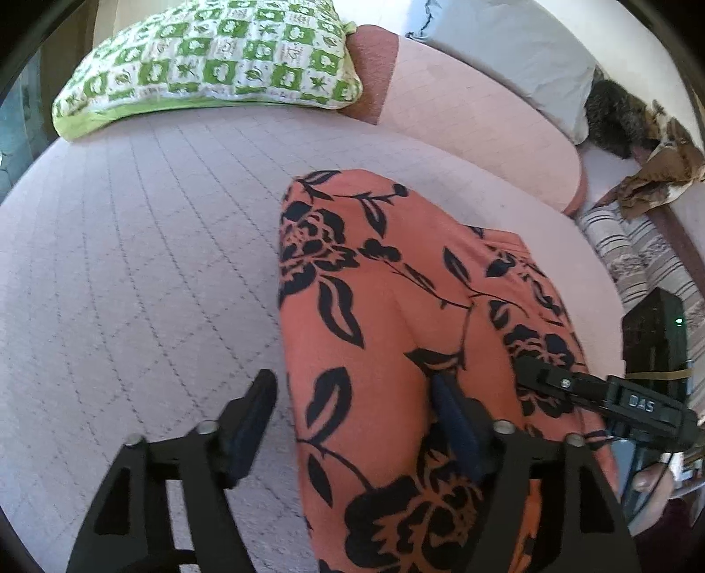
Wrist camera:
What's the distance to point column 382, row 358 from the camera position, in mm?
101 millimeters
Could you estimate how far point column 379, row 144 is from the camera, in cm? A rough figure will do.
36 centimeters
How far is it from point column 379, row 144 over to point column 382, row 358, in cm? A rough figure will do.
37 centimeters
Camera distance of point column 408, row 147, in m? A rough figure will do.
0.40 meters
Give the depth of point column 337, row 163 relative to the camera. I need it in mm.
287 millimeters
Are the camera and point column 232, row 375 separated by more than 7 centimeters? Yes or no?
yes
